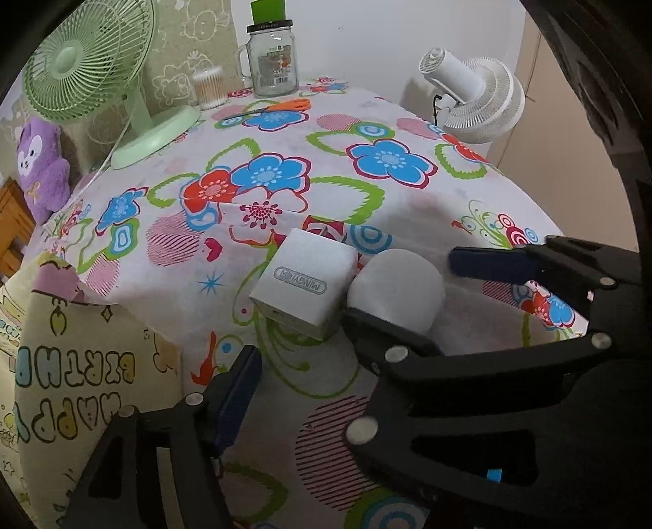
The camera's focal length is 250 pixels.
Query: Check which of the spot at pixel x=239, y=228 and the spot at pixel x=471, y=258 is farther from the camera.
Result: The spot at pixel x=239, y=228
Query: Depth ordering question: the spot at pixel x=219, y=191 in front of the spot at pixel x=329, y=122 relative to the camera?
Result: Yep
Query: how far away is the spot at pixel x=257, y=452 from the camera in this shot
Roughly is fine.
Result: About 9 cm
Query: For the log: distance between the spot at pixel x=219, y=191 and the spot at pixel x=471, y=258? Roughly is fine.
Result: About 20 cm
